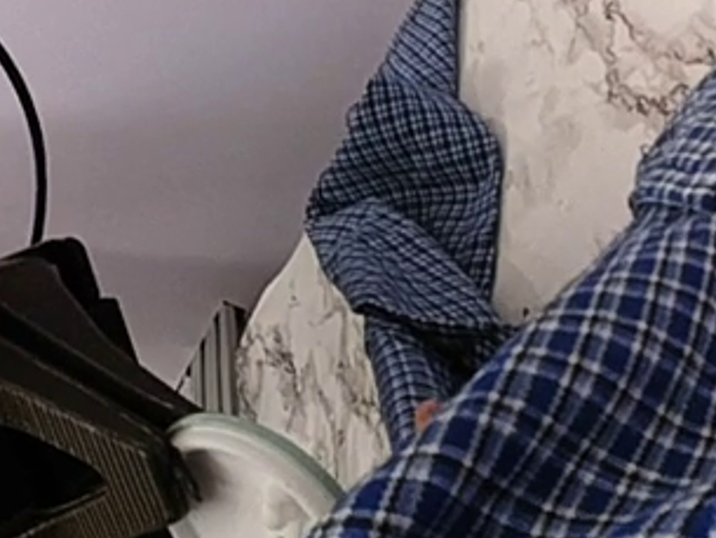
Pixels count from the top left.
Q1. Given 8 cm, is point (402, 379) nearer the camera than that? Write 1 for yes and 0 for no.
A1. 0

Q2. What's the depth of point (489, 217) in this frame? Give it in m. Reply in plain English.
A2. From where the picture was taken, point (489, 217) is about 0.326 m away.

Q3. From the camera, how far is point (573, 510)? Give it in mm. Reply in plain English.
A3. The z-distance from the camera to point (573, 510) is 95 mm.

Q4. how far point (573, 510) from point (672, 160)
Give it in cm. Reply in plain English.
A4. The vector from point (573, 510) to point (672, 160) has a length of 6.8 cm.

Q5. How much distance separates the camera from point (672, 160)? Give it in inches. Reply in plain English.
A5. From where the picture was taken, point (672, 160) is about 5.2 in away.

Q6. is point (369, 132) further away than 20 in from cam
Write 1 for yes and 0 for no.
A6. 0

